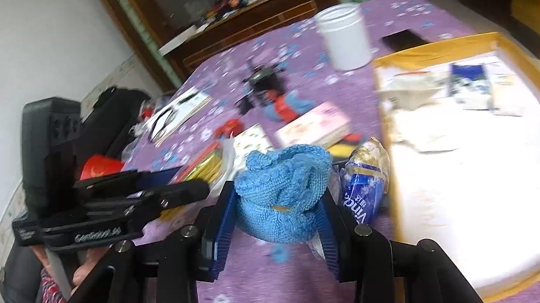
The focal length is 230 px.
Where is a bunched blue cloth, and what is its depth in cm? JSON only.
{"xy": [286, 192], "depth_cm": 10.3}
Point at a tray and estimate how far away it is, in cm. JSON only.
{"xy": [394, 154], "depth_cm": 21.9}
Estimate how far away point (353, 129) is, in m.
0.287
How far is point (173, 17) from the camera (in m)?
1.542
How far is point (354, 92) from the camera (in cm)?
34.4
